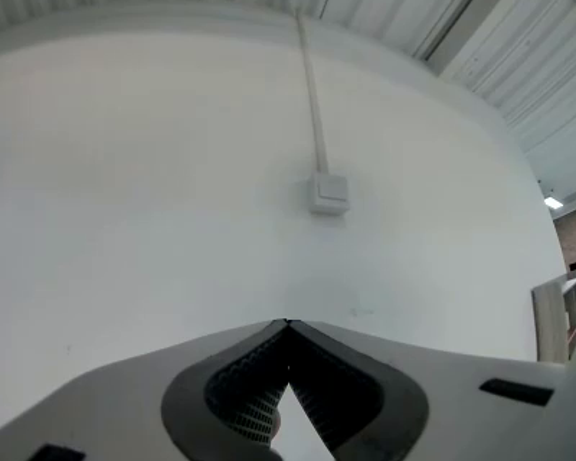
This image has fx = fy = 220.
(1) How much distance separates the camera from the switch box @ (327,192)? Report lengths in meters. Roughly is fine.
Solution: Its depth is about 0.46 m.
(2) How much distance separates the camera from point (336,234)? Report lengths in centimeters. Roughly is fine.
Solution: Close to 49 cm.
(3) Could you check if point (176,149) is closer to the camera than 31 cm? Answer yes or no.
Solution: No
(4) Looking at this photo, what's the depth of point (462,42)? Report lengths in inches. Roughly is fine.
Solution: 32 in, roughly.
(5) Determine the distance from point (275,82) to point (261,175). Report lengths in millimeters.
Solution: roughly 374 mm
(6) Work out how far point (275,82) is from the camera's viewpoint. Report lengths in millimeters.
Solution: Roughly 615 mm.
